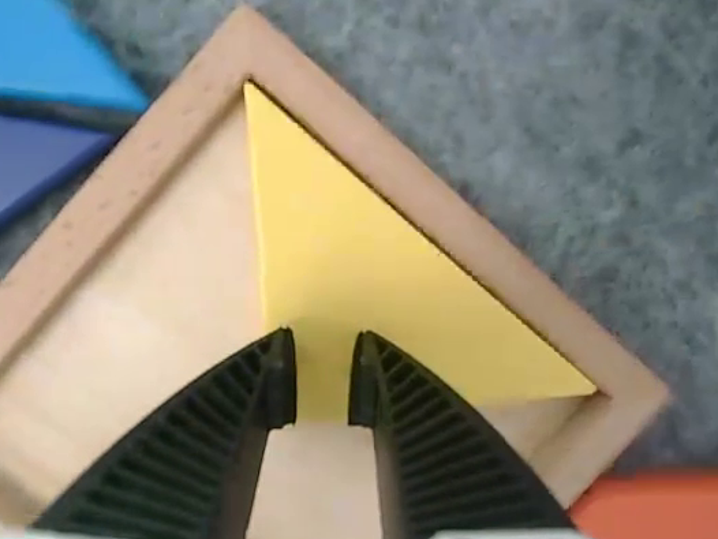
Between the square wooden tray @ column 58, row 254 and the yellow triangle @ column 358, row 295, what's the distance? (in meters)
Close to 0.059 metres.

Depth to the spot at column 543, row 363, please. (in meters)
The camera is 0.130 metres from the spot at column 543, row 363.

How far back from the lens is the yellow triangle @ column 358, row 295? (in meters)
Maybe 0.125 metres.

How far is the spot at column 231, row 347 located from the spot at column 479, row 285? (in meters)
Around 0.054 metres, point to point.

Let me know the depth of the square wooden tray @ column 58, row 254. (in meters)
The square wooden tray @ column 58, row 254 sits about 0.117 metres away.

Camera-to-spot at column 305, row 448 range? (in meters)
The depth is 0.136 metres.

